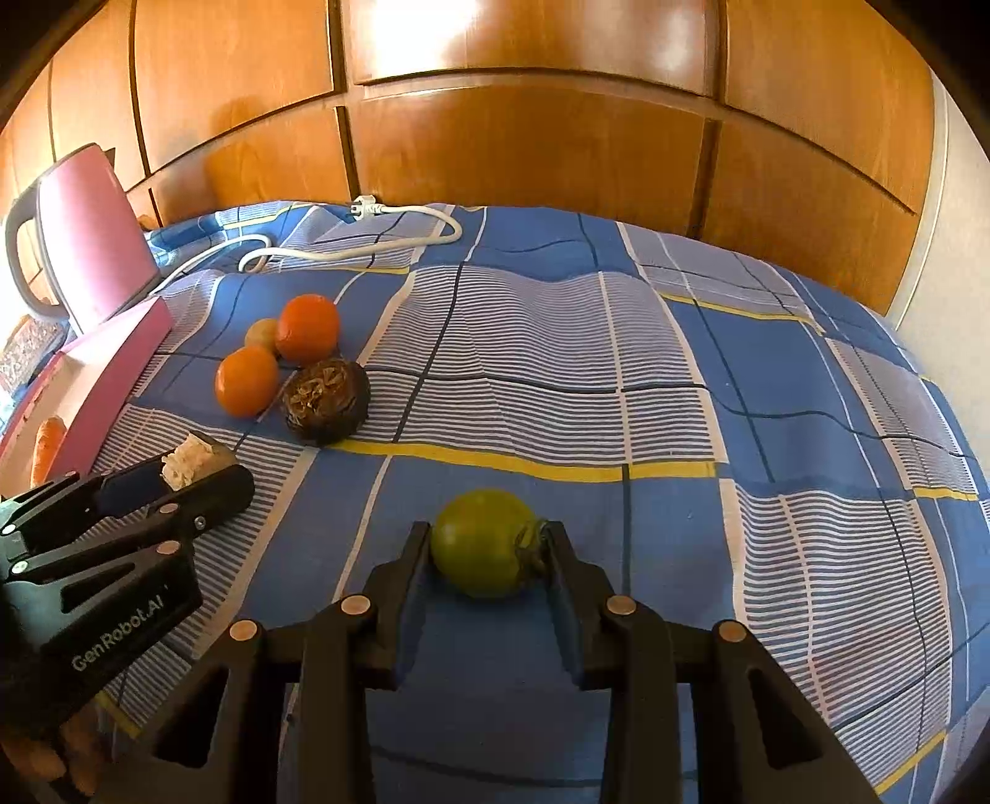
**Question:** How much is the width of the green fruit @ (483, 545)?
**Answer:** About 3.1 cm across.

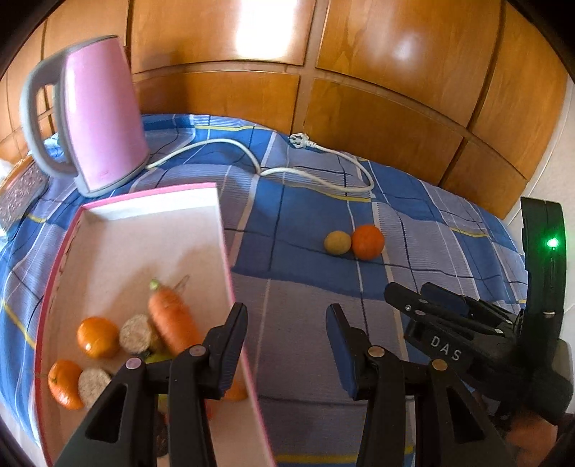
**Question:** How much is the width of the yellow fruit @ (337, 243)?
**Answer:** About 3.0 cm across.

